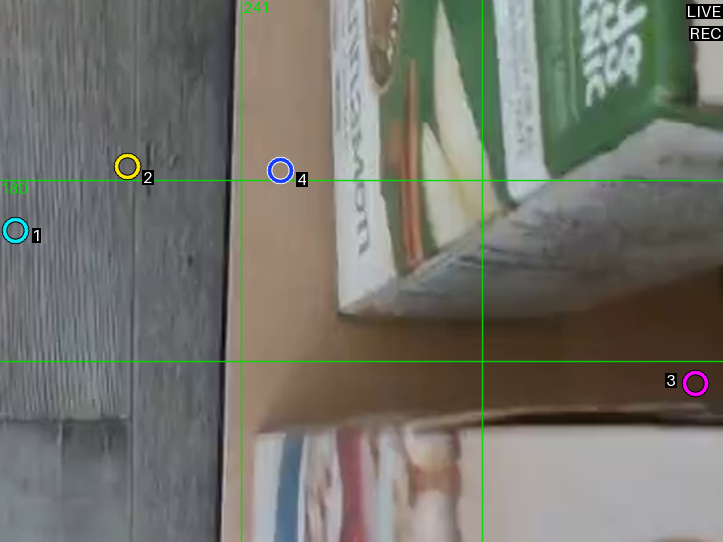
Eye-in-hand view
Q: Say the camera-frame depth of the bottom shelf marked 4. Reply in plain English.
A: The bottom shelf marked 4 has a depth from the camera of 332 millimetres.
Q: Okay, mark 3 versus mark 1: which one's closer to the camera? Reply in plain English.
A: In the depth comparison of mark 3 and mark 1, the closer one is mark 3.
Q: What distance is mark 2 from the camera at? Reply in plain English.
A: The range from the camera to mark 2 is 406 millimetres.
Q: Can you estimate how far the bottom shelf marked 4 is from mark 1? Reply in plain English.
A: The estimated distance from the bottom shelf marked 4 to mark 1 is 113 millimetres.
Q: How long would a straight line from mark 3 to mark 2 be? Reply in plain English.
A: The distance of mark 3 from mark 2 is about 194 millimetres.
